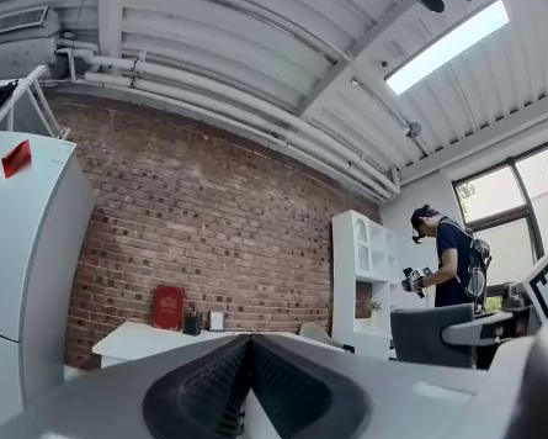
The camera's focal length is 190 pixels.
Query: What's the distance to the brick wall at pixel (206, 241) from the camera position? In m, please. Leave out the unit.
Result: 1.317
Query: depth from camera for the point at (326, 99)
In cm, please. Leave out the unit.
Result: 166.9
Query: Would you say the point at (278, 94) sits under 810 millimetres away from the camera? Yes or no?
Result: no
